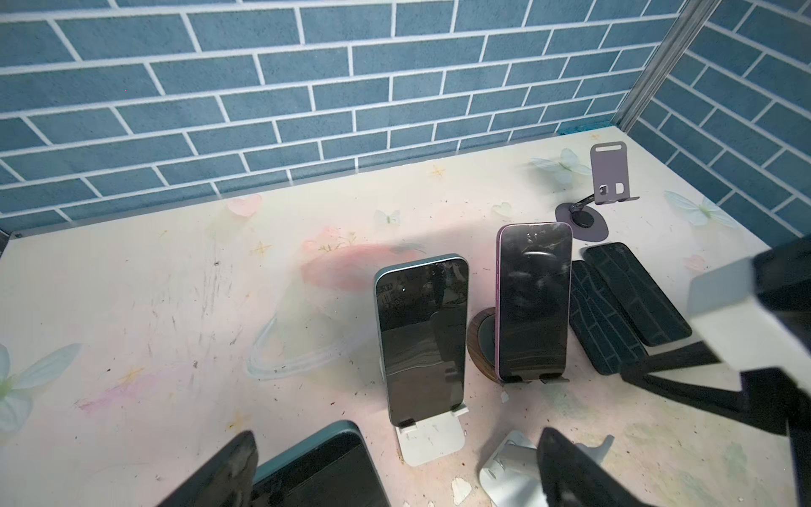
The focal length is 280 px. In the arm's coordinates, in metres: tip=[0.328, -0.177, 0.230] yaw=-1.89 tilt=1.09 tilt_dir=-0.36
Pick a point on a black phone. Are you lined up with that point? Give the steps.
Black phone: at (660, 324)
Going straight down, the gripper lands at: (380, 469)
Offset right in the image ≈ 0.358 m
Offset up in the image ≈ 0.148 m
Image right, in the arm's axes = (cos(yaw), sin(yaw)) = (cos(-1.89), sin(-1.89)) = (-0.314, -0.949)
Image up, in the arm's axes = (-sin(yaw), cos(yaw)) = (0.949, -0.314)
Move = offset right × image right + offset up × image up = 0.358 × (-0.314, -0.949) + 0.148 × (0.949, -0.314) = (0.028, -0.386) m
New position = tip + move = (0.328, -0.177) + (0.028, -0.386) = (0.356, -0.563) m
Distance to move = √(0.028² + (-0.386)²) = 0.387 m
Lined up (within 0.02 m)? 0.387 ≥ 0.02, so no
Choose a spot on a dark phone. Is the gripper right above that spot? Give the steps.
Dark phone: at (533, 252)
Going straight down, the gripper lands at: (380, 469)
Offset right in the image ≈ 0.134 m
Offset up in the image ≈ 0.152 m
Image right, in the arm's axes = (cos(yaw), sin(yaw)) = (cos(-1.89), sin(-1.89)) = (-0.314, -0.949)
Image up, in the arm's axes = (-sin(yaw), cos(yaw)) = (0.949, -0.314)
Move = offset right × image right + offset up × image up = 0.134 × (-0.314, -0.949) + 0.152 × (0.949, -0.314) = (0.102, -0.175) m
New position = tip + move = (0.328, -0.177) + (0.102, -0.175) = (0.430, -0.352) m
Distance to move = √(0.102² + (-0.175)²) = 0.203 m
Lined up (within 0.02 m)? 0.203 ≥ 0.02, so no
